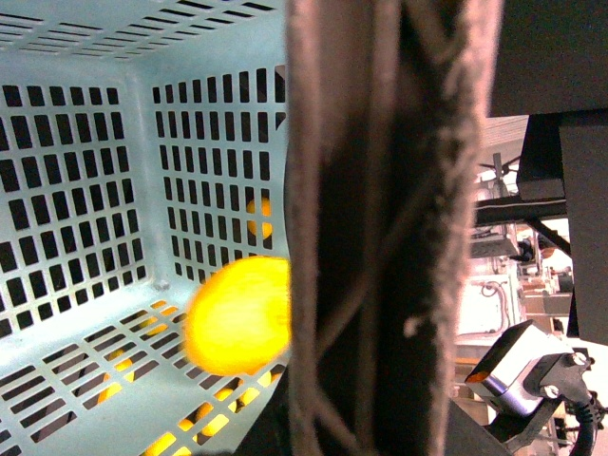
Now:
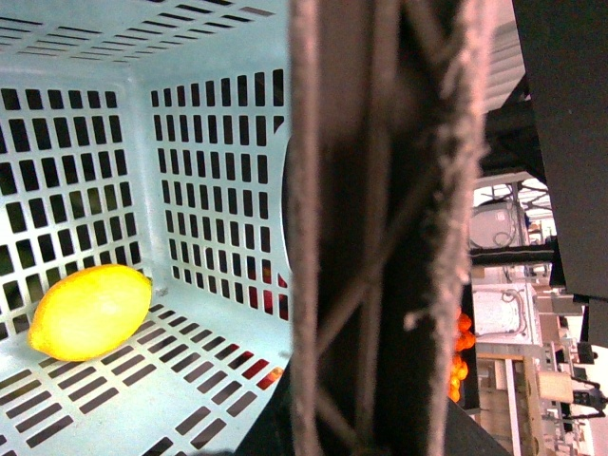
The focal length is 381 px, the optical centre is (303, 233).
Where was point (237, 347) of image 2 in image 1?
moved
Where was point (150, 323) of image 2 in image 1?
moved
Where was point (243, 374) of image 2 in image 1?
moved
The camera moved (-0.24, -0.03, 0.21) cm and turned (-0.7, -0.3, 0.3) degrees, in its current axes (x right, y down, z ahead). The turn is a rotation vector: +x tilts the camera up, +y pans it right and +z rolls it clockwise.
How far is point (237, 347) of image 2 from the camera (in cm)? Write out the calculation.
In image 1: it moved, so can't triangulate
Depth ≈ 29.0 cm
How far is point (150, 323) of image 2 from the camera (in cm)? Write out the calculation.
In image 1: it moved, so can't triangulate
Depth ≈ 31.8 cm
